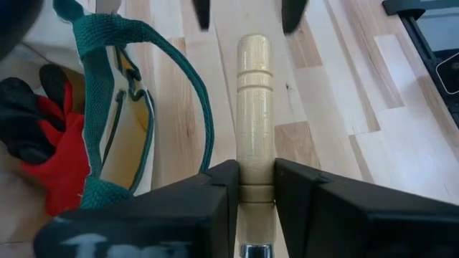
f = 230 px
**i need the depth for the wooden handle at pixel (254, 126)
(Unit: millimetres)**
100 millimetres

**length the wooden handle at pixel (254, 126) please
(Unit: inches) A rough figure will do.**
4 inches

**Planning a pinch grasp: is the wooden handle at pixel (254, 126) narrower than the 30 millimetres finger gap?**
yes

